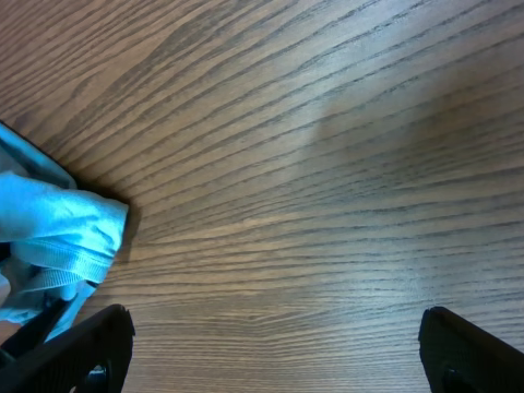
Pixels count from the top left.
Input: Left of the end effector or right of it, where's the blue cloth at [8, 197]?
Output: left
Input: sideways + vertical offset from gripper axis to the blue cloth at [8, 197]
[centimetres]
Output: left: 18.0 and down: 2.8
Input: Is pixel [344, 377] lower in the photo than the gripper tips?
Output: yes
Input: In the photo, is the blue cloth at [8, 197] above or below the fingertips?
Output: above
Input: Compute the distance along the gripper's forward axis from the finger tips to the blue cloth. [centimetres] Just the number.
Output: 14.0
